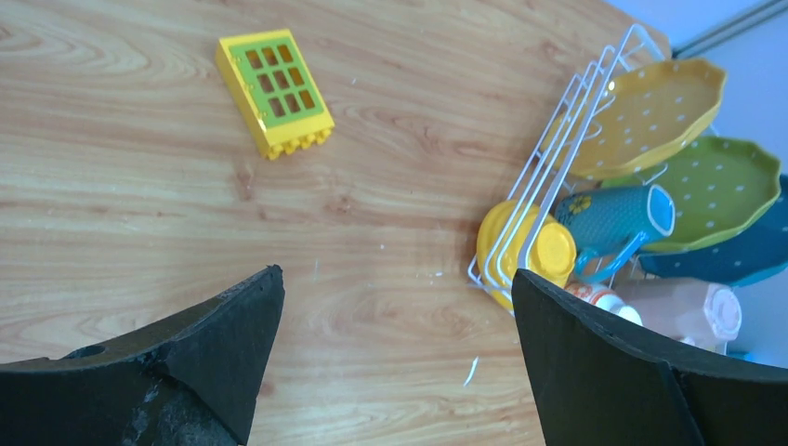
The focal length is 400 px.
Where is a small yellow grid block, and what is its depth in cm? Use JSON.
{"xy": [264, 70], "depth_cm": 33.3}
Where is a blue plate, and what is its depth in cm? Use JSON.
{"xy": [742, 260], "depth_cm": 46.7}
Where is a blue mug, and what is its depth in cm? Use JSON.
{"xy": [616, 218], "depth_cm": 42.3}
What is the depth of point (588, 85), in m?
0.612
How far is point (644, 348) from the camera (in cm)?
7.6
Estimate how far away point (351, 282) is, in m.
0.371
